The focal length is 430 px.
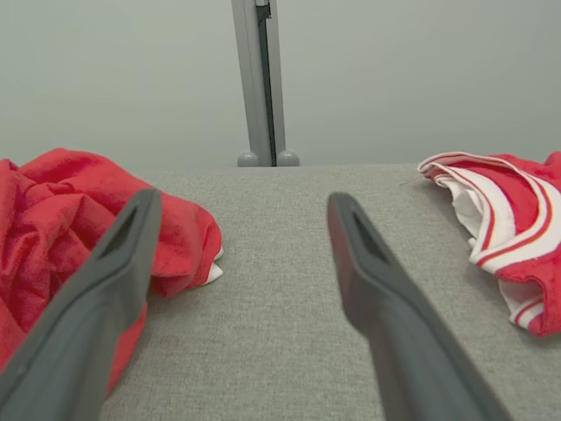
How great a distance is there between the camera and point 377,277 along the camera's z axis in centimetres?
8.3

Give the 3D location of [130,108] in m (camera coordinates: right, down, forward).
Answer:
(-0.264, -0.179, 0.713)

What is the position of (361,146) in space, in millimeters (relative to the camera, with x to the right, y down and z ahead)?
(134, -107, 712)

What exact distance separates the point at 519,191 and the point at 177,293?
24.7 centimetres

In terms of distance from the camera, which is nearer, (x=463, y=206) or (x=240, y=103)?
(x=463, y=206)

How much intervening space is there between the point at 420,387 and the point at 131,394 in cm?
19.8

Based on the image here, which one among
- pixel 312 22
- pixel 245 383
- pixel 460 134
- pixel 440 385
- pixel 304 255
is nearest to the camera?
pixel 440 385

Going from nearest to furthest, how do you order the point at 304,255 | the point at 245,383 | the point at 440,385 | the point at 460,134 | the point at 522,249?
the point at 440,385 < the point at 245,383 < the point at 522,249 < the point at 304,255 < the point at 460,134

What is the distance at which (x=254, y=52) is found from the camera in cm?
64.4

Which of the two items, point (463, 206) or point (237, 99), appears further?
point (237, 99)

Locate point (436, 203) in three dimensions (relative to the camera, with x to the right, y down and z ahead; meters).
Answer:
(0.128, -0.007, 0.359)

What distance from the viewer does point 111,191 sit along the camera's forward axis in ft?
0.679

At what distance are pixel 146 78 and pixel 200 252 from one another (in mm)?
519

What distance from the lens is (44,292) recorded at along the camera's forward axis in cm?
17.7

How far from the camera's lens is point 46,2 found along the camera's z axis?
62.3cm

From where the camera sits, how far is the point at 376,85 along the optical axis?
650 millimetres

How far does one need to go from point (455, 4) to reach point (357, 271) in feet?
2.015

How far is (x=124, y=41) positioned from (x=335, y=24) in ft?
1.098

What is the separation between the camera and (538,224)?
0.279 m

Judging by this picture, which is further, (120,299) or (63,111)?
(63,111)

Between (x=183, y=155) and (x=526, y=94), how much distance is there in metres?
0.558

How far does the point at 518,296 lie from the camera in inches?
10.18

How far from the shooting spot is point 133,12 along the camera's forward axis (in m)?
0.620
